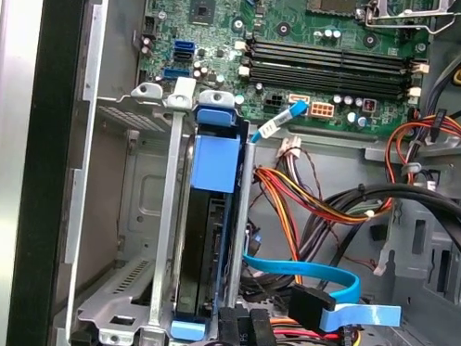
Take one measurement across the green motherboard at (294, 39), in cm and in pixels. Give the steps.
Real span ≈ 24.6 cm
Edge pixels: (143, 29), (427, 48)
Span in pixels = sqrt((427 - 143)^2 + (48 - 29)^2) = 285 px
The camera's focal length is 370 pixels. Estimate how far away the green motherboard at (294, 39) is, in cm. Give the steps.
Distance from the camera = focal length * real span / span in pixels = 370 * 24.6 / 285 = 31.9 cm
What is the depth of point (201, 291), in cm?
18.7
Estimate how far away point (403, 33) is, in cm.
31.3
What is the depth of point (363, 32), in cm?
31.7
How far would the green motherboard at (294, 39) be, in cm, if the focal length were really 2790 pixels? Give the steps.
Distance from the camera = focal length * real span / span in pixels = 2790 * 24.6 / 285 = 240.8 cm
